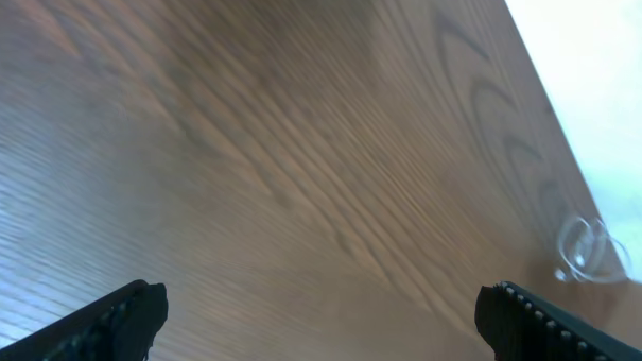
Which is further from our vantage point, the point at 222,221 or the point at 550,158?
the point at 550,158

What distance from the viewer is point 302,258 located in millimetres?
322

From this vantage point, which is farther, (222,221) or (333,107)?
(333,107)

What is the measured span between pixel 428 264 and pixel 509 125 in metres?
0.22

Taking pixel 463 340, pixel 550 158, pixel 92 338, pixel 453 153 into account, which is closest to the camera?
pixel 92 338

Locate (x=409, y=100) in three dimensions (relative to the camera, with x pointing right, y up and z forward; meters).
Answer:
(0.091, 0.083, 0.355)

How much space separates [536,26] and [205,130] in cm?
40.8

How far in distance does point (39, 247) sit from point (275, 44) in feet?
0.70

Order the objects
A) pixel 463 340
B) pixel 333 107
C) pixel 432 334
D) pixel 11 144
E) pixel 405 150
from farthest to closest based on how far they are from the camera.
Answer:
pixel 463 340
pixel 432 334
pixel 405 150
pixel 333 107
pixel 11 144

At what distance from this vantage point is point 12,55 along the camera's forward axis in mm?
194

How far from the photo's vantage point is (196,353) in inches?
11.21

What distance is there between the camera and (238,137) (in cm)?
26.9

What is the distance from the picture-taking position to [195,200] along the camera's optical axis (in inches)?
10.28

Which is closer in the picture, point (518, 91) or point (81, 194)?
point (81, 194)

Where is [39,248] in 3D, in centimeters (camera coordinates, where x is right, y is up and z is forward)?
(-17.8, -4.3, 21.7)

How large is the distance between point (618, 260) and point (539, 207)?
435 mm

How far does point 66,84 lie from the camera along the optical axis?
0.683ft

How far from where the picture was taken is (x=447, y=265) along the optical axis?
17.34 inches

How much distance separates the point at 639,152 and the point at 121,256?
0.66m

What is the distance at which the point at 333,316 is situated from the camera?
0.35m

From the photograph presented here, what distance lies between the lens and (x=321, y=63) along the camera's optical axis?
29.4cm

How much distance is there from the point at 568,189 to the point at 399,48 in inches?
17.68

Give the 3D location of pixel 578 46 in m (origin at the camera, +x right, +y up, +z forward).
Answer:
(0.305, 0.159, 0.401)
